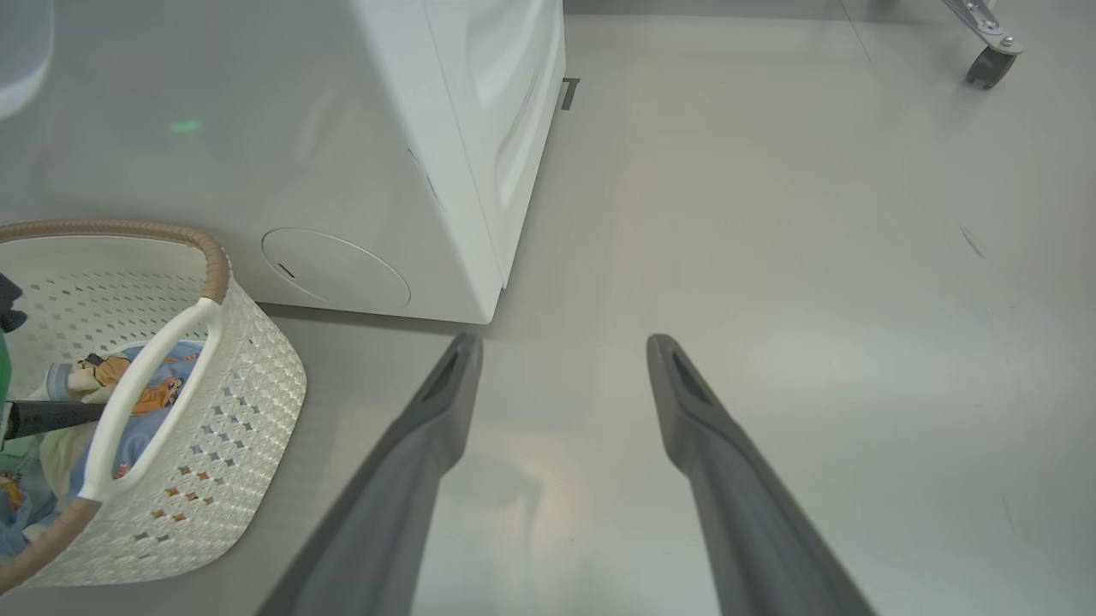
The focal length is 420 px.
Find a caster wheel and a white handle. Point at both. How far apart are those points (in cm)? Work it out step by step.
Caster wheel: pixel (987, 71), depth ≈ 51.9 cm
White handle: pixel (100, 488), depth ≈ 17.8 cm
Gap in the image plane ≈ 87.6 cm
Depth gap = 51.9 - 17.8 = 34.1 cm
Distance = sqrt(gap in the image plane^2 + depth gap^2) = sqrt(87.6^2 + 34.1^2) = 94.0 cm
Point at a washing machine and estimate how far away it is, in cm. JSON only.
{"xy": [318, 127], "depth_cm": 19.9}
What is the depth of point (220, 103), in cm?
19.3
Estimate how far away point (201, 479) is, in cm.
23.9
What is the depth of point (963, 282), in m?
0.365
